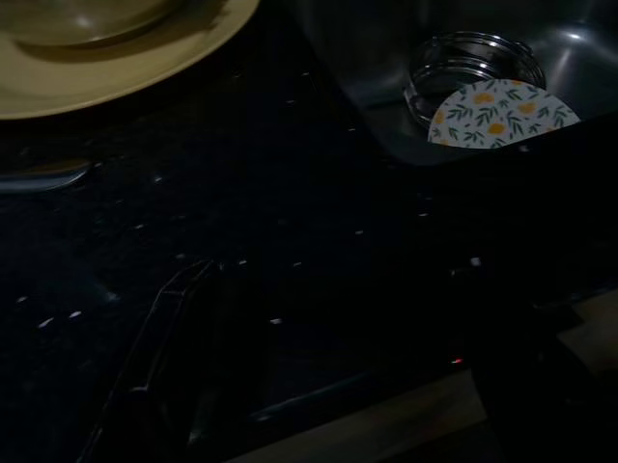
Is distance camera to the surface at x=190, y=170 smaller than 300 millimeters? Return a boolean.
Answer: True
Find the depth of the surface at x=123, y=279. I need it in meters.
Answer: 0.131 meters.
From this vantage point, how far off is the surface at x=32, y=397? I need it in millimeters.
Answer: Its depth is about 110 millimeters.
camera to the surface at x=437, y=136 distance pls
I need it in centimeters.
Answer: About 44.3 centimeters.
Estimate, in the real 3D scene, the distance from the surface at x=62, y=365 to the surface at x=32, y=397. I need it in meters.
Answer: roughly 0.010 meters
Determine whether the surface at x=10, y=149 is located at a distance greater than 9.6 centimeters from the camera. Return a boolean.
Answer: True
